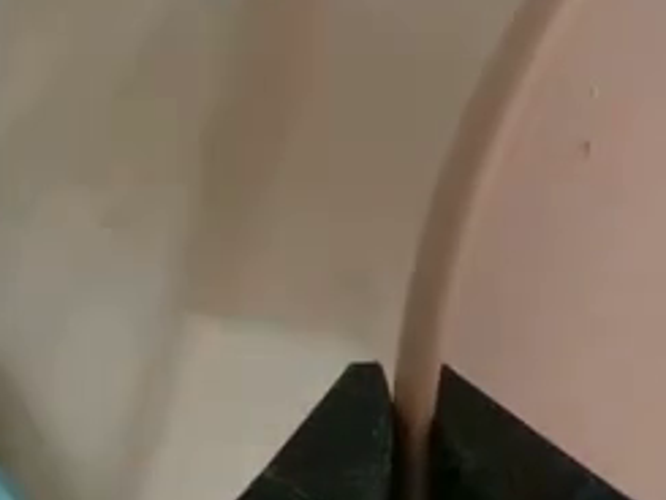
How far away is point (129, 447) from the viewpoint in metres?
0.195

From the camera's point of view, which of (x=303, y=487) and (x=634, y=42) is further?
(x=634, y=42)

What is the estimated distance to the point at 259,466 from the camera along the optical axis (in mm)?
205

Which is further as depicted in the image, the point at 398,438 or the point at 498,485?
the point at 398,438

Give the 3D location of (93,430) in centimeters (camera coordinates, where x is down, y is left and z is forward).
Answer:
(3.9, 5.2, 19.1)

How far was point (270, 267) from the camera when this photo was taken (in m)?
0.190

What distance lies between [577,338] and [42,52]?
109 millimetres

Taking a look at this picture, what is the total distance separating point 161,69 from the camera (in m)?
0.171

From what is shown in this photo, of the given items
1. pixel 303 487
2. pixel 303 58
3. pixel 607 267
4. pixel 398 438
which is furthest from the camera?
pixel 303 58

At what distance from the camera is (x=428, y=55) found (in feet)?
0.602

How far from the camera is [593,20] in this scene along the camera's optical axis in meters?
0.111

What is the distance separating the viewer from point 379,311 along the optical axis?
0.657 feet

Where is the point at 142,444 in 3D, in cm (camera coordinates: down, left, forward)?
(4.3, 4.2, 19.6)

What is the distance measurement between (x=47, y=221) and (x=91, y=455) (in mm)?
54

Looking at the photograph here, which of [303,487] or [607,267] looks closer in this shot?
[303,487]

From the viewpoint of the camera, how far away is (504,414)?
0.088m

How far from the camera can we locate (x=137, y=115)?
0.565 feet

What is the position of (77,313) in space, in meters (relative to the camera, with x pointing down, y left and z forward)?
(0.013, 0.053, 0.182)

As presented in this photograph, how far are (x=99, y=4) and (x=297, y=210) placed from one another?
0.188 feet

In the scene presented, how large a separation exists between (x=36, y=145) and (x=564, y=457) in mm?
126

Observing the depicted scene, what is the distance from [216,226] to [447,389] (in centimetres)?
9.8

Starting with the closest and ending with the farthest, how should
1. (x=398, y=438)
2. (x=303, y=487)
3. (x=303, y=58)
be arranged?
(x=303, y=487)
(x=398, y=438)
(x=303, y=58)

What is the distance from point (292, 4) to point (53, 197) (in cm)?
6.1
